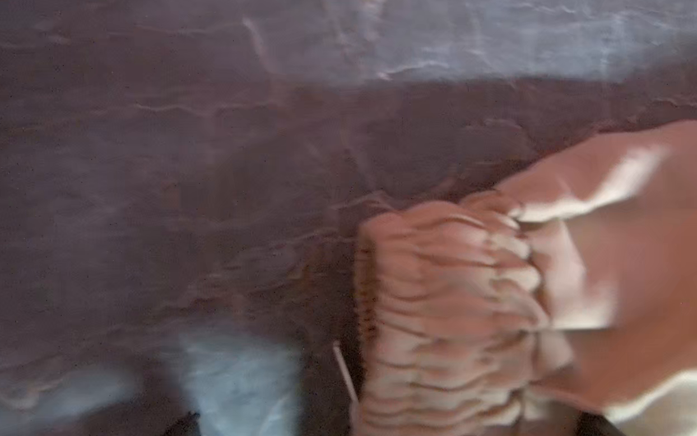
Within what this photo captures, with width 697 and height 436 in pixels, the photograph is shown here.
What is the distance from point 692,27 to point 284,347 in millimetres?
211

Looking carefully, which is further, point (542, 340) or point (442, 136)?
point (442, 136)

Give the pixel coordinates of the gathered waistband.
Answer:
[449, 327]

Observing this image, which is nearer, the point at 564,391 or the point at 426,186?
the point at 564,391

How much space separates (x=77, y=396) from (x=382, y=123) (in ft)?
0.337

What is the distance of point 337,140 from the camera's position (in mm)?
113

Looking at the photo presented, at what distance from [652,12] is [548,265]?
13.3 cm

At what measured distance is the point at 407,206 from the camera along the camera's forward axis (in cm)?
12.1

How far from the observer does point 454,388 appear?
0.084m

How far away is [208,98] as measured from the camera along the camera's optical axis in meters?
0.103

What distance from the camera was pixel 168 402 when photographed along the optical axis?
0.105m

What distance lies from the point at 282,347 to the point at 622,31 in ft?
0.559

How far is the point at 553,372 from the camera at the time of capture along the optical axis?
0.087 meters

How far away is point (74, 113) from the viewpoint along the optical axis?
0.314 feet

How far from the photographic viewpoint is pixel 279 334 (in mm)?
112

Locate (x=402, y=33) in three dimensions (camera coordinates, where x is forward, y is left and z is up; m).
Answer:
(0.117, -0.017, 0.054)

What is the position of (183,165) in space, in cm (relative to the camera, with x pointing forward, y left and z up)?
(10.3, 4.2, 1.3)

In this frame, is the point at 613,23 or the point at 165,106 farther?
the point at 613,23
